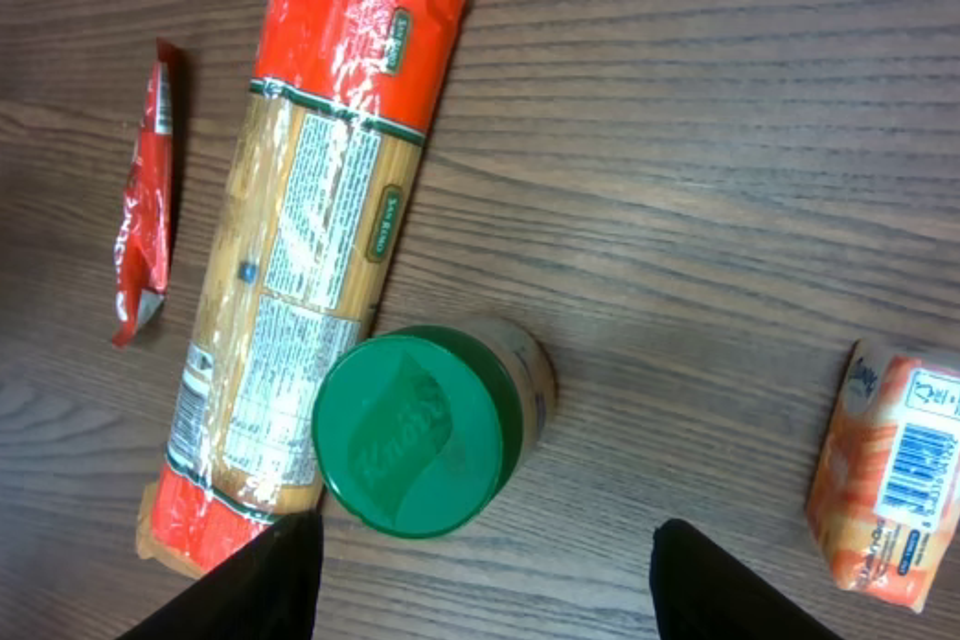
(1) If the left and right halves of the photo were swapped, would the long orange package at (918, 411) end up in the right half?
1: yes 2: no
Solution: 2
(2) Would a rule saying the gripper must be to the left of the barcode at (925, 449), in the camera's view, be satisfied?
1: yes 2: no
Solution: 1
